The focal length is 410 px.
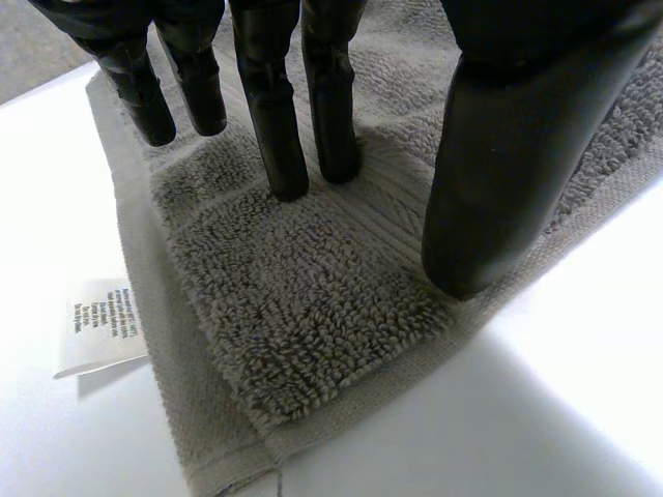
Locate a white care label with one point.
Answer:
[98,326]

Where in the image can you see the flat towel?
(300, 300)

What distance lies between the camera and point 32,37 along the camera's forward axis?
552mm
